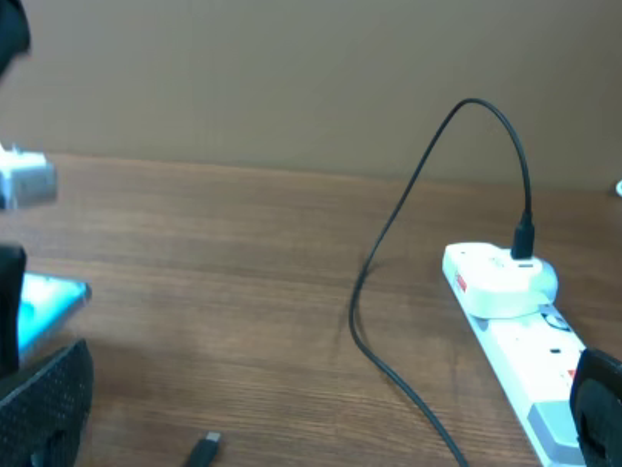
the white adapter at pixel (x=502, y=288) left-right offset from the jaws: right by 4.7 inches
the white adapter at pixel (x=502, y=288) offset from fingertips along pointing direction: 8.7 inches
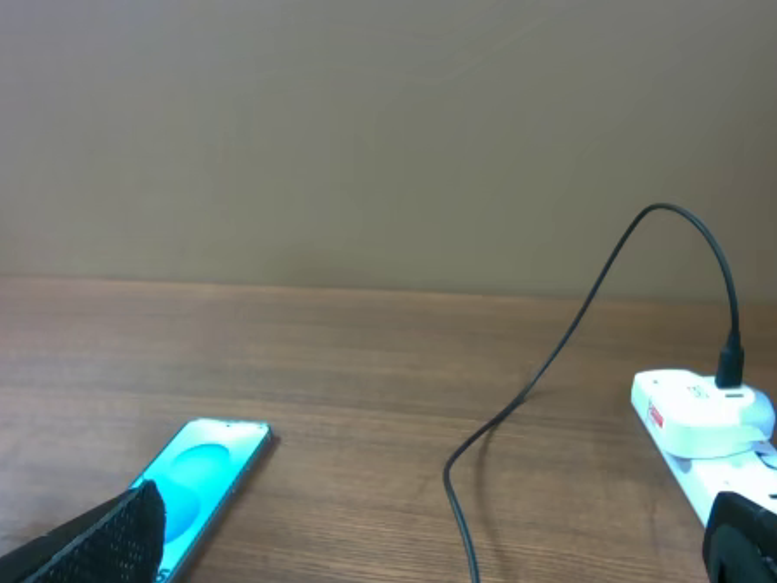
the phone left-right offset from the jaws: left by 6.2 inches
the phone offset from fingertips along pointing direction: 8.8 inches
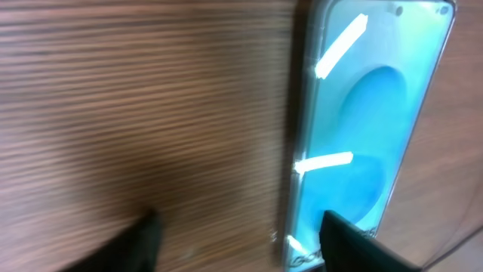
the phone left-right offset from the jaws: right by 2.0 inches
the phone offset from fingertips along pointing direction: 1.1 inches
